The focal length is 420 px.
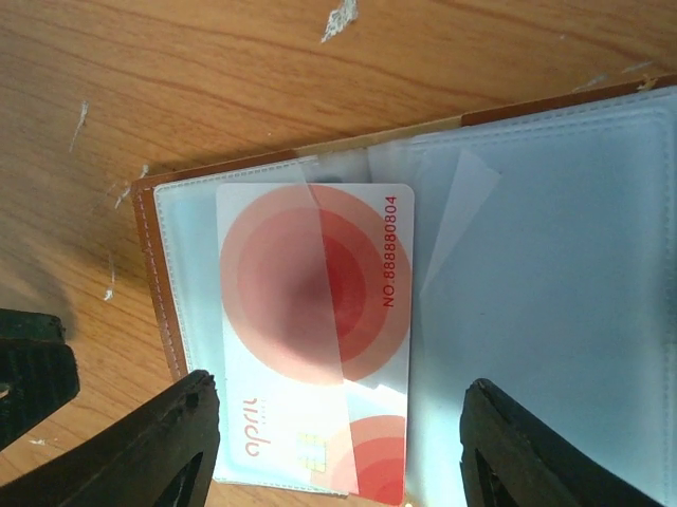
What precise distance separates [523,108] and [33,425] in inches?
5.65

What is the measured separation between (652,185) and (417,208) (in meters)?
0.046

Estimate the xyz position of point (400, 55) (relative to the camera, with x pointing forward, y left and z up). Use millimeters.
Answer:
(104, -16, 49)

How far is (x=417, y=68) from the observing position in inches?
4.05

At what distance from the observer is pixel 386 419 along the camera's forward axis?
4.14 inches

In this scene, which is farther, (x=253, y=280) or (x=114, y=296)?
(x=114, y=296)

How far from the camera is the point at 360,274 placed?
0.328 feet

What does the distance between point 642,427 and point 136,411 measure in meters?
0.104

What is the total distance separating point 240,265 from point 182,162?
0.043 m

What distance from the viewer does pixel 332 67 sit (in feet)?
0.361

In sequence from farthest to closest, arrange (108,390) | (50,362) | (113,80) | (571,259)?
(108,390), (113,80), (50,362), (571,259)

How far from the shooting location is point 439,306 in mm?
98

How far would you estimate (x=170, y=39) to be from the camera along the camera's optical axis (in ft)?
0.409

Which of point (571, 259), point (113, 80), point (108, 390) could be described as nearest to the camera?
point (571, 259)

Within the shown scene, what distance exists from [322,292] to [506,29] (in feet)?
0.249

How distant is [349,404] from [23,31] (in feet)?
0.545

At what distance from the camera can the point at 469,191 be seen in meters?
0.091

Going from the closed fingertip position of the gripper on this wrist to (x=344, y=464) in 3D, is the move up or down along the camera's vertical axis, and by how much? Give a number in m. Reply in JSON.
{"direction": "down", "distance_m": 0.025}

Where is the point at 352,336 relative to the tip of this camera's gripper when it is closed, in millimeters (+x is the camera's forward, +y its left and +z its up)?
(8, -2, 11)

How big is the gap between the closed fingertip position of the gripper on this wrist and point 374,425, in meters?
0.018

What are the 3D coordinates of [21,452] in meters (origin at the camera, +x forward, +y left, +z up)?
(0.179, 0.138, -0.088)

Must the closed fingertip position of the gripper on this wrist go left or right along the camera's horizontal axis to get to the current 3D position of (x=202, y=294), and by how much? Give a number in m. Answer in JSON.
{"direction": "left", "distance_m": 0.040}

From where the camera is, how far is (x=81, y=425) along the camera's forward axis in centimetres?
16.4

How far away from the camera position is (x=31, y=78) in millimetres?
145

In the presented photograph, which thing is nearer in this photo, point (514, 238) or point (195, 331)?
point (514, 238)

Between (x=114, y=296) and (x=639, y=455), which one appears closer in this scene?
(x=639, y=455)

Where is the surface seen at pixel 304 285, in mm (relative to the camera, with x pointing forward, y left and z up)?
(105, 9, -9)
